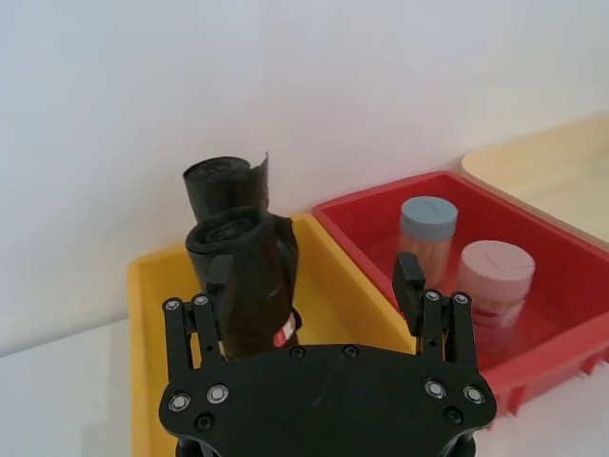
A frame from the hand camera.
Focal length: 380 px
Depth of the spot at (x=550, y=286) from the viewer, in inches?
The spot at (x=550, y=286) sits about 12.5 in away.
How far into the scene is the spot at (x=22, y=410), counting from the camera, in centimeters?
About 28.4 cm.
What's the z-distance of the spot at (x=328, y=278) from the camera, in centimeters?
The depth is 34.1 cm.
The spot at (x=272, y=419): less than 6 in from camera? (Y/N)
Y
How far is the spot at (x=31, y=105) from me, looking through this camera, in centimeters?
That's 27.2 cm.
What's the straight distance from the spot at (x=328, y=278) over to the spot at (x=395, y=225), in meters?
0.142 m or so.
